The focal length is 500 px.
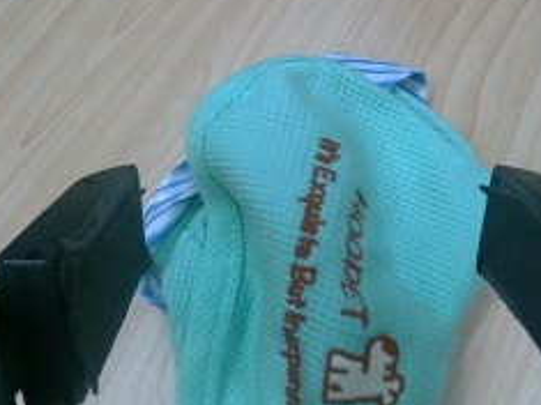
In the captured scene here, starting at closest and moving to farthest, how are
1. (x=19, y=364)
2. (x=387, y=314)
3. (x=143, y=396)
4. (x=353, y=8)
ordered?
(x=19, y=364), (x=387, y=314), (x=143, y=396), (x=353, y=8)

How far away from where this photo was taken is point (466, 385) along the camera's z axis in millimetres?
172

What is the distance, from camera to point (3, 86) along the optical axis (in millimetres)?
281

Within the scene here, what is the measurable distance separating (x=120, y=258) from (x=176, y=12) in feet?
0.697

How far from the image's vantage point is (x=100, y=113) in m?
0.258

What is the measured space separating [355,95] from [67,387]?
5.87 inches

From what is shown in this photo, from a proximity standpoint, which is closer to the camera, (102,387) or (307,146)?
(307,146)

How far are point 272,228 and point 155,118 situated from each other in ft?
0.390

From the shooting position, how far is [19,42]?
0.291 m

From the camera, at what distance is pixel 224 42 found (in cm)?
25.5

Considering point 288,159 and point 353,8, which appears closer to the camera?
point 288,159

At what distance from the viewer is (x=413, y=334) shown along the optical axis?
0.153 meters

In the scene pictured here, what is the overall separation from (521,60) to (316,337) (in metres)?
0.154

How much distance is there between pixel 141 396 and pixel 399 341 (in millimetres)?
107

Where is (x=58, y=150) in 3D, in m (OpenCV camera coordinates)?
(-0.107, -0.026, 0.255)

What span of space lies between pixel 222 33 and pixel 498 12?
0.133 meters

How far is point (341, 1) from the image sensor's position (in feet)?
0.809

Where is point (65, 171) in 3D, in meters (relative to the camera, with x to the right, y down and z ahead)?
(-0.102, -0.015, 0.249)

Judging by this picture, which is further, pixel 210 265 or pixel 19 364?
pixel 210 265

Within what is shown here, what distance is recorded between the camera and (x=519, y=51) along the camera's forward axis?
0.215 meters

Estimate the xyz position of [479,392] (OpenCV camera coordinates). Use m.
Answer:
(0.072, 0.066, 0.171)

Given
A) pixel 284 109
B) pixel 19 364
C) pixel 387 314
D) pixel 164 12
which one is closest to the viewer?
pixel 19 364

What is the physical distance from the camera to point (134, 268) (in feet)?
0.328
